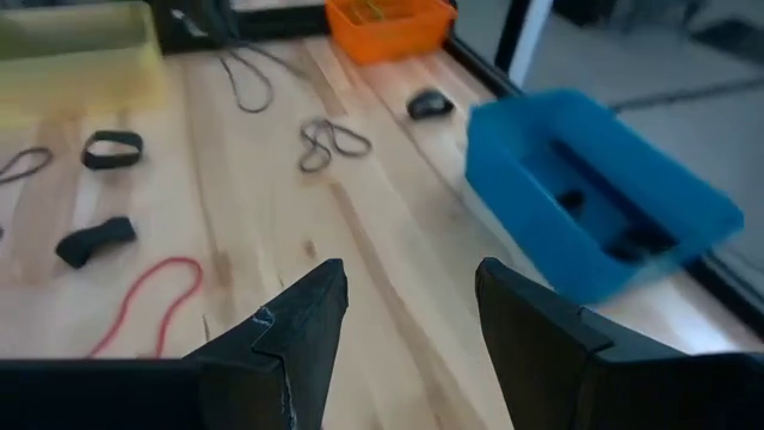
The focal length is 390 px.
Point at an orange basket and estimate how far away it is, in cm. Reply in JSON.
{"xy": [383, 29], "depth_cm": 48.1}
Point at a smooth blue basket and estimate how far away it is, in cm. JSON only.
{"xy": [553, 145], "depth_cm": 40.1}
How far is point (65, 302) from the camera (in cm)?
26.4
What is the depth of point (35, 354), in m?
0.24
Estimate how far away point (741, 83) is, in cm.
233.3
